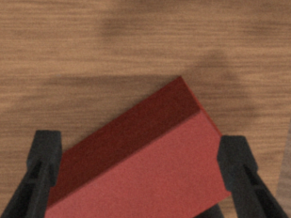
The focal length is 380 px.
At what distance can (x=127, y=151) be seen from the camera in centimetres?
18.6

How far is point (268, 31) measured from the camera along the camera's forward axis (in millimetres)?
208

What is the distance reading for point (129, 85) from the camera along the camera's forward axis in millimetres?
212

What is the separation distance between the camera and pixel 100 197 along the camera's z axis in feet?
0.627

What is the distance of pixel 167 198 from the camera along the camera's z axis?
0.197 m

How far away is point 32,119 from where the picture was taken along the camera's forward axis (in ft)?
0.702

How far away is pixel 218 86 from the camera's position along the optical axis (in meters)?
0.220

